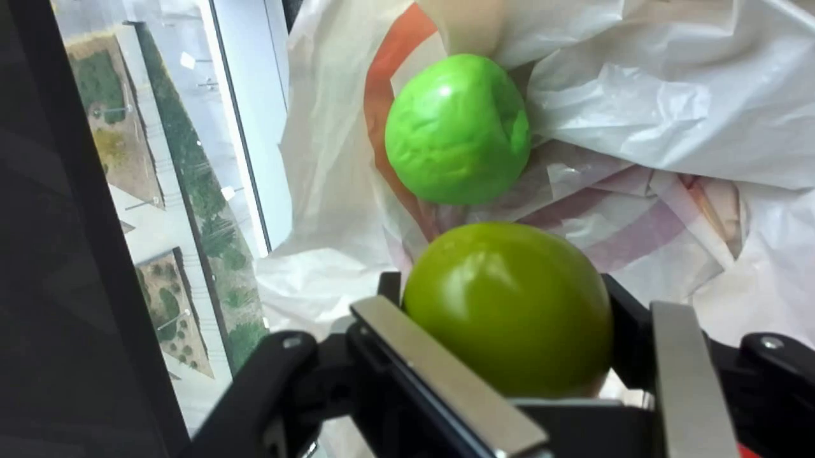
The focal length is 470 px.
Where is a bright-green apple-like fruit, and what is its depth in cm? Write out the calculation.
Location: (458, 131)
Opposite edges: (394, 171), (522, 98)
Size in pixels = sqrt((522 - 394)^2 + (171 - 98)^2) = 147 px
Actual size: about 7.2 cm
Depth = focal length * actual size / size in pixels = 470 * 7.2 / 147 = 23.0 cm
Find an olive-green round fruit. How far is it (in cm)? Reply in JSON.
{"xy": [509, 299], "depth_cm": 12.4}
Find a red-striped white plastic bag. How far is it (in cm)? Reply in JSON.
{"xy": [643, 121], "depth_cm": 22.9}
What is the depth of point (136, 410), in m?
0.849
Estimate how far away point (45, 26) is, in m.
0.695
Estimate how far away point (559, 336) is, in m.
0.123
